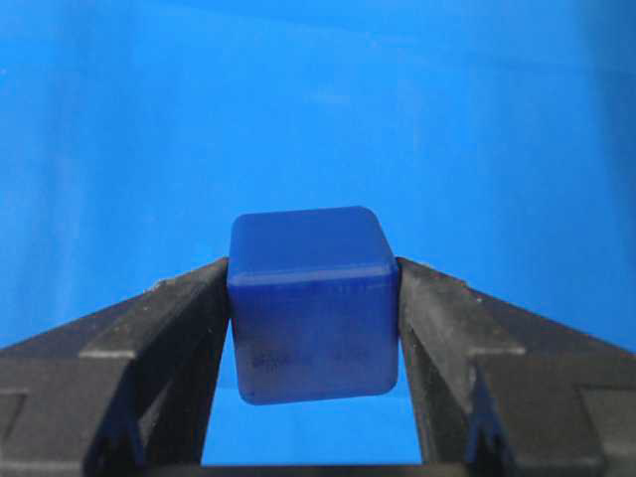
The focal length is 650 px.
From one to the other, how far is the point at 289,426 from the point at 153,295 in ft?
0.890

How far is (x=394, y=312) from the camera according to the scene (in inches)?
5.58

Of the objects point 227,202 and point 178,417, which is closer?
point 178,417

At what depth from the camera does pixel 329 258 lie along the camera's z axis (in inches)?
5.56

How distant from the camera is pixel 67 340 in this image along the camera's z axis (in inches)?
3.77

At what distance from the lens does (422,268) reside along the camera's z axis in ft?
0.464

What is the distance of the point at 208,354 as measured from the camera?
138mm

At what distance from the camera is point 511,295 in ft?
1.410

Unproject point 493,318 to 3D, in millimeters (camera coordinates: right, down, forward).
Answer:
(29, 11, 103)

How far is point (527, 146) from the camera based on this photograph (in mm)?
479

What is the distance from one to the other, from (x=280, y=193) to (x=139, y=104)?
0.115 meters

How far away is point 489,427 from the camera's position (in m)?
0.085

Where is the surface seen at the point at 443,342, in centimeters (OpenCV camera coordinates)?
(2.1, 1.5, 10.4)

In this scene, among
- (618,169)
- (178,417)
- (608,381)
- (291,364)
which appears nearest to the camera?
(608,381)

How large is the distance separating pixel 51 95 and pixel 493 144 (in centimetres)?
31.3

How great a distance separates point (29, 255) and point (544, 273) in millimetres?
333

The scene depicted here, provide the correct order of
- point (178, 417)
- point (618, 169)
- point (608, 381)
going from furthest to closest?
point (618, 169) > point (178, 417) > point (608, 381)

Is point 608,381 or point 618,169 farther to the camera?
point 618,169

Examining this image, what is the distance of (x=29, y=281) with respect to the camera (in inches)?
15.04

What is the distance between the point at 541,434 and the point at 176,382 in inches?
2.82

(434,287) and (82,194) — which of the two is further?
(82,194)

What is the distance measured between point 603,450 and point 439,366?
0.034 m

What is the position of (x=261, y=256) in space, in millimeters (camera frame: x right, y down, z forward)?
(-11, 2, 143)
